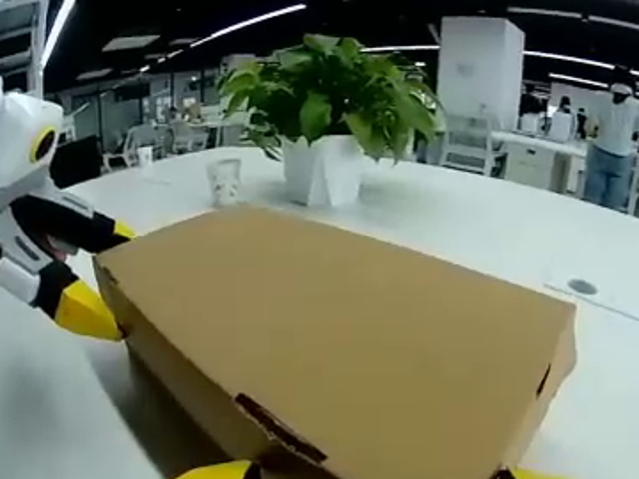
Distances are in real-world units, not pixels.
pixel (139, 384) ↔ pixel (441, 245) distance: 16 inches.
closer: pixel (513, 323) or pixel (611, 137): Pixel (513, 323).
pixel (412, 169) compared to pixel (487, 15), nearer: Pixel (412, 169).
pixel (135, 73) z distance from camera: 222 inches.
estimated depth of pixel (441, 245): 19 inches.
